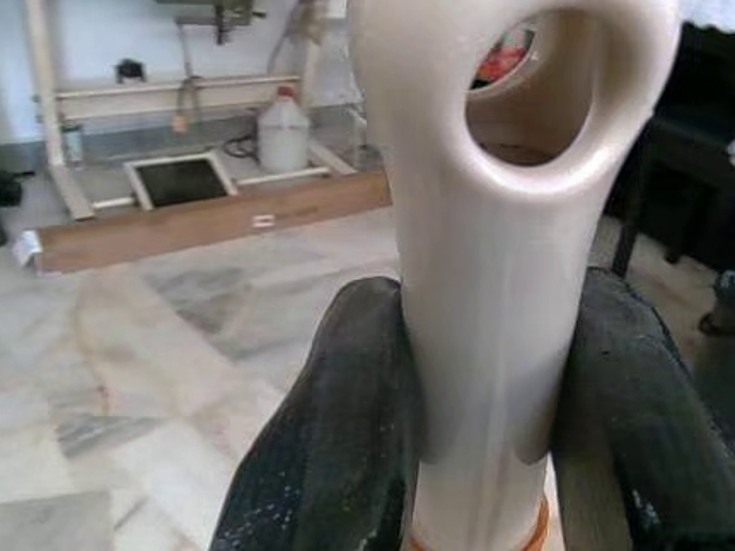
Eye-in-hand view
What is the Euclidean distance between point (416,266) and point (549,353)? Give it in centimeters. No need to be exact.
2 centimeters.

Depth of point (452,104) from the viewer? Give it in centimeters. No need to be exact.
6 centimeters.

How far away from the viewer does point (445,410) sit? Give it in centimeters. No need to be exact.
8 centimeters.

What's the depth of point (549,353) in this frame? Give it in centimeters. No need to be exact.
8 centimeters.

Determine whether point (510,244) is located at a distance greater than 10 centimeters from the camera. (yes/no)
No.

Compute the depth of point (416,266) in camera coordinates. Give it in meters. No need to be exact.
0.08 meters.

